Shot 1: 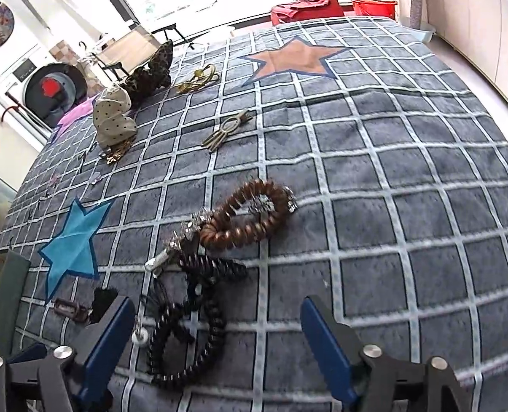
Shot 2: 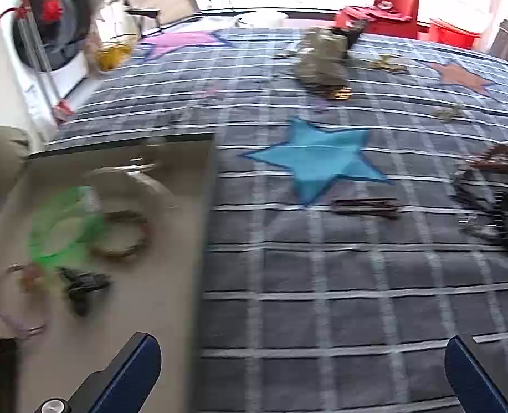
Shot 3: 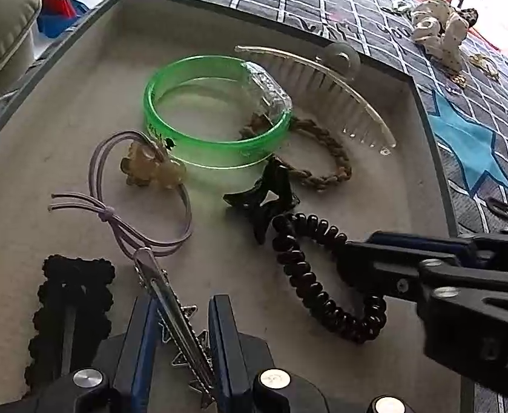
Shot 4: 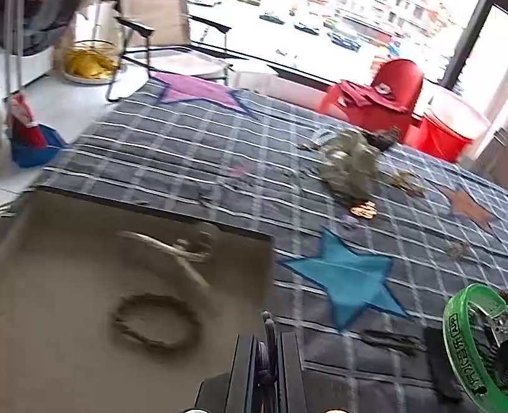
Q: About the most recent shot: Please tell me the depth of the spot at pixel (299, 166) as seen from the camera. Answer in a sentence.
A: The camera is 19.7 in from the spot at pixel (299, 166).
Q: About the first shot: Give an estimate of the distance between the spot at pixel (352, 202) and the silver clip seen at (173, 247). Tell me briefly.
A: approx 4.9 in
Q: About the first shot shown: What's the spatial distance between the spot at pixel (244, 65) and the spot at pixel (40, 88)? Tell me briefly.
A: Looks like 66.5 in.
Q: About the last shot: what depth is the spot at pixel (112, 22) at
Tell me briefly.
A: Roughly 73.2 in from the viewpoint.
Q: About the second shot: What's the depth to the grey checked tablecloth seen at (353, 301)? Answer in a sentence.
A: It's roughly 8.3 in from the lens.
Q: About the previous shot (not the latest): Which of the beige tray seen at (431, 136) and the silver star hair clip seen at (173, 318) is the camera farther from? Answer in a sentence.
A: The farther one is the beige tray.
